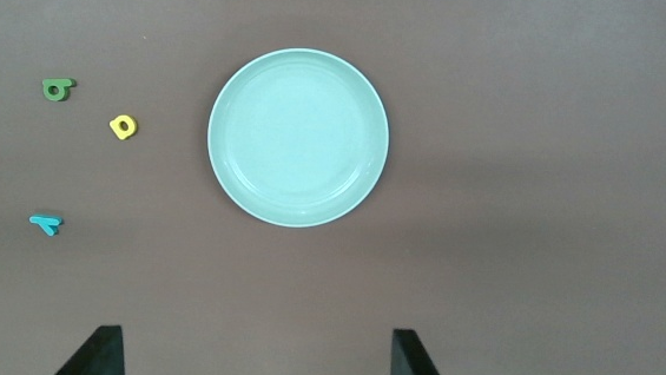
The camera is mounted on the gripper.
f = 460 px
Give the straight-line distance between the pale green plate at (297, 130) and the tool tip. I need it in cm.
Answer:
37.2
